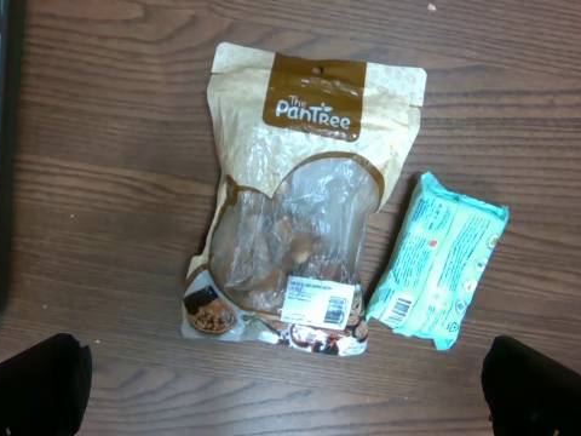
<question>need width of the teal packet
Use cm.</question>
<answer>7.1cm</answer>
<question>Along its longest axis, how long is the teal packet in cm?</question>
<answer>11.7cm</answer>
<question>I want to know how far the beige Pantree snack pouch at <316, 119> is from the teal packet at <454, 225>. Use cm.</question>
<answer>13.0cm</answer>
